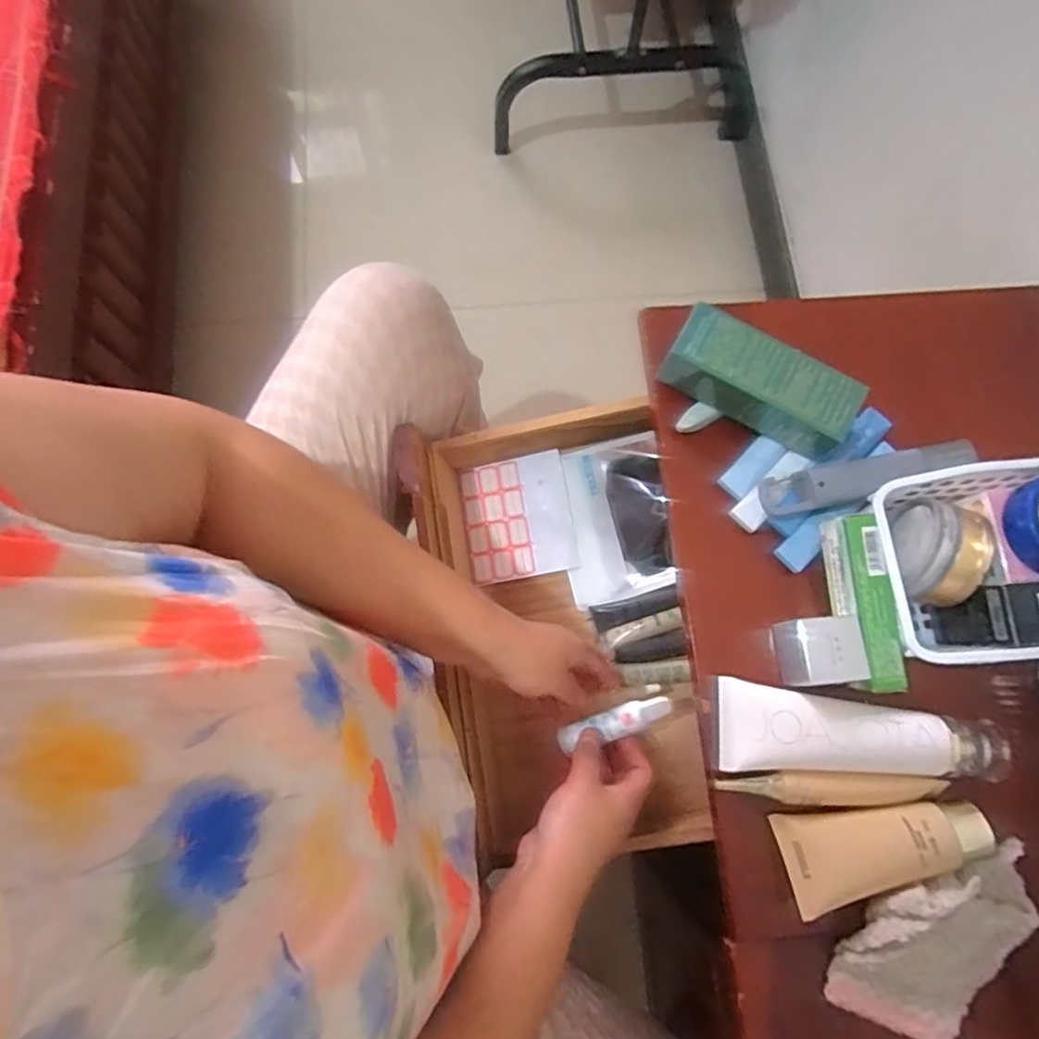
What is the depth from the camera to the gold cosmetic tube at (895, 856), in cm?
41.0
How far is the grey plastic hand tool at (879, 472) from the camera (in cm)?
44.8
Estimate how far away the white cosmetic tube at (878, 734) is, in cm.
42.2
